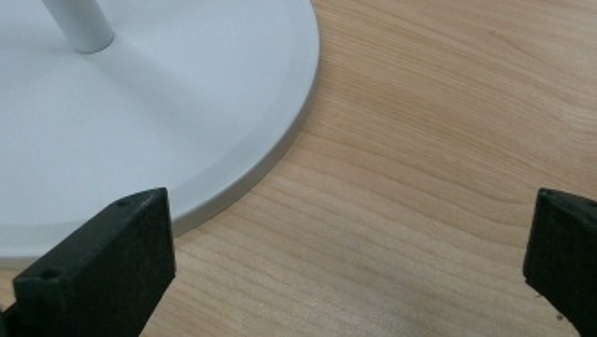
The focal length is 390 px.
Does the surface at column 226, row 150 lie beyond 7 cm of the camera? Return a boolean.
True
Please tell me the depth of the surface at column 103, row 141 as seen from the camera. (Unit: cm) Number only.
15.5
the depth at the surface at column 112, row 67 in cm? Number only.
17.5
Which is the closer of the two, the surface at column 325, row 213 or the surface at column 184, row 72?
surface at column 325, row 213
